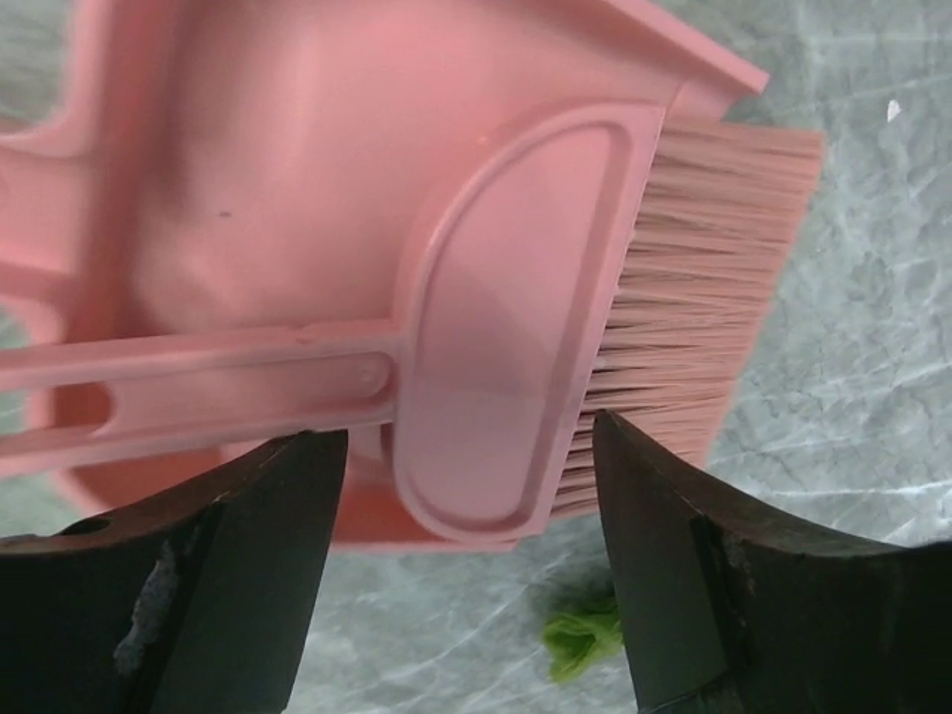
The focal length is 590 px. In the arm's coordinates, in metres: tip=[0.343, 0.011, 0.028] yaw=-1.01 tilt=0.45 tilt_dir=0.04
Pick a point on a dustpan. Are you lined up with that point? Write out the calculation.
Dustpan: at (289, 214)
Spot straight below the gripper: (466, 426)
Error right in the picture ≈ -0.037 m
Error up in the picture ≈ 0.053 m
Picture right, in the arm's axes = (cos(yaw), sin(yaw)) = (cos(-1.01), sin(-1.01)) = (0.532, -0.847)
Picture up, in the arm's axes = (-sin(yaw), cos(yaw)) = (0.847, 0.532)
Move = error right × picture right + error up × picture up = -0.037 × (0.532, -0.847) + 0.053 × (0.847, 0.532) = (0.025, 0.060) m
Goal = tip + move = (0.343, 0.011) + (0.025, 0.060) = (0.368, 0.071) m
Distance to move = √(0.025² + 0.060²) = 0.065 m
Lined up (within 0.02 m)? 0.065 ≥ 0.02, so no
